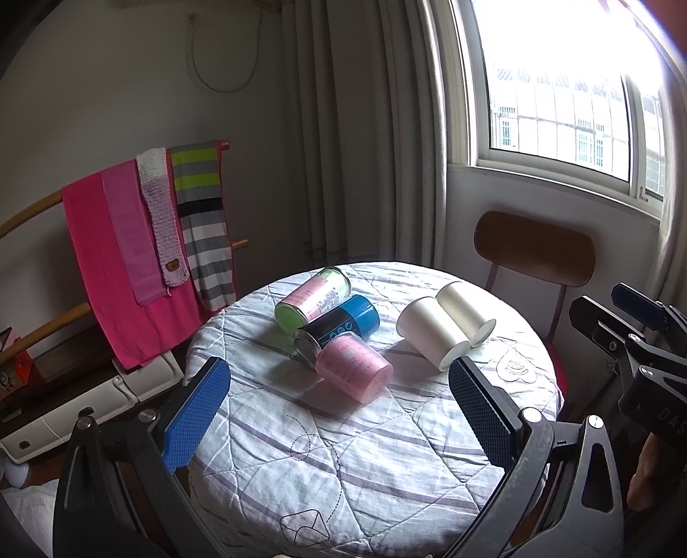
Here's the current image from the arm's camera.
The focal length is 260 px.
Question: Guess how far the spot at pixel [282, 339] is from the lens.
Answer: 39.0 centimetres, roughly.

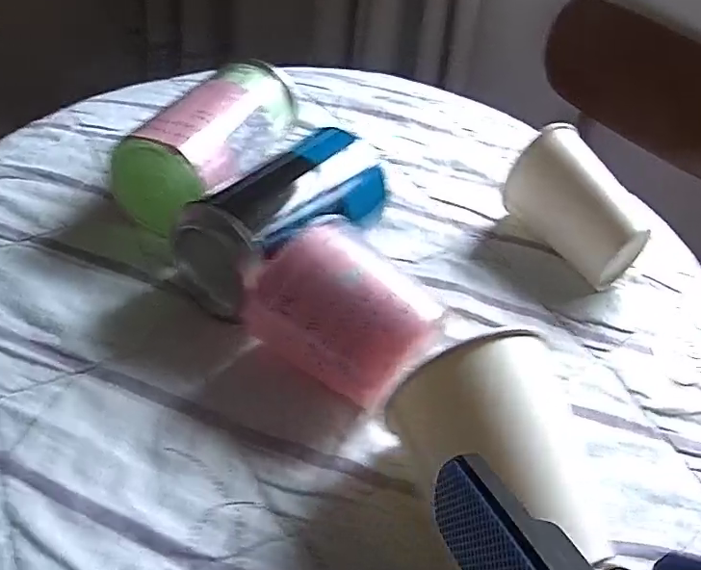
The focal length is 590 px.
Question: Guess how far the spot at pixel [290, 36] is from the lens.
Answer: 106.8 centimetres, roughly.

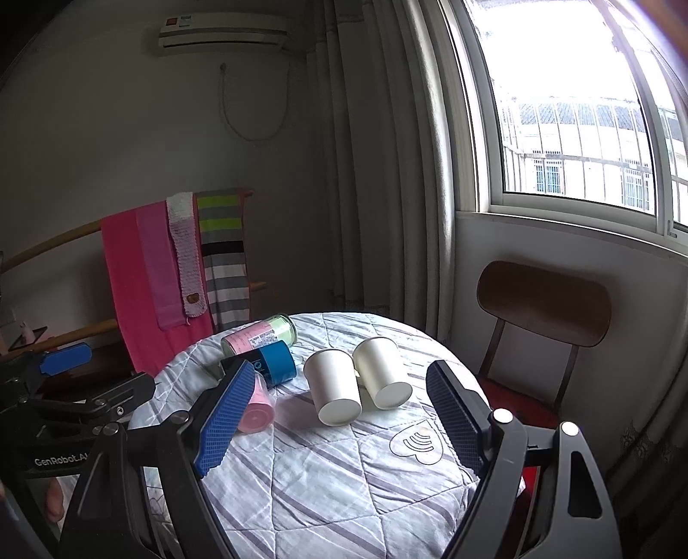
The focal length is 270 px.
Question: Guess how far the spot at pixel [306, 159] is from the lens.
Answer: 148.5 centimetres, roughly.

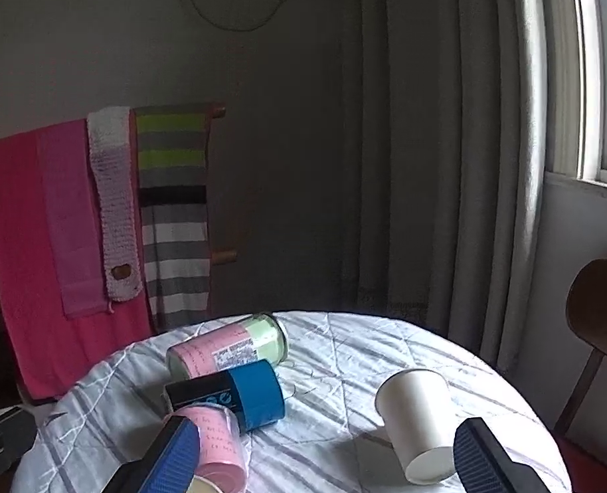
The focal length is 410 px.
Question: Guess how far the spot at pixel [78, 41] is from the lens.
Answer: 116.3 centimetres, roughly.

